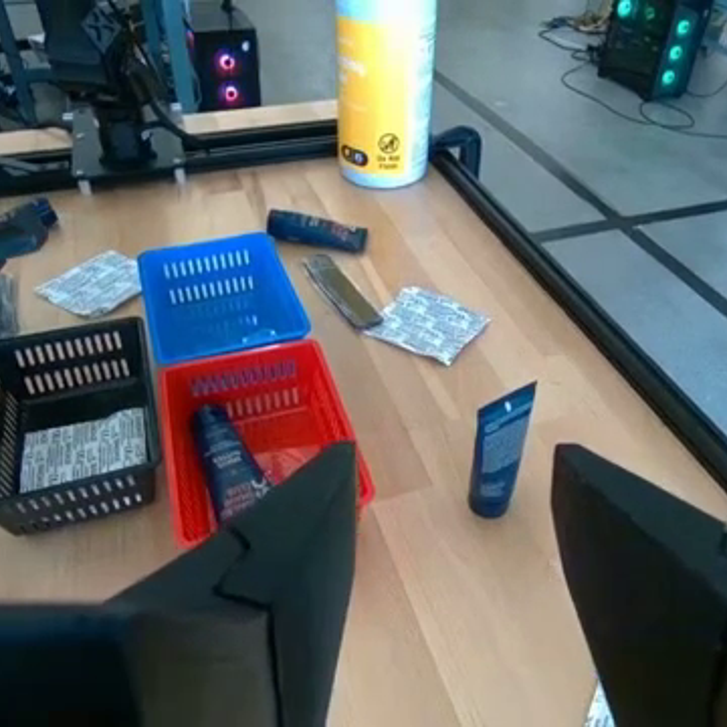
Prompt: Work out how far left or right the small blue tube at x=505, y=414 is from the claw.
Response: 0.050 metres right

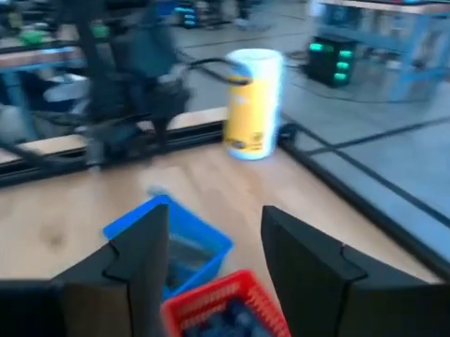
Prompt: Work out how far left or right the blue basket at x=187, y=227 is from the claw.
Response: 0.014 metres left

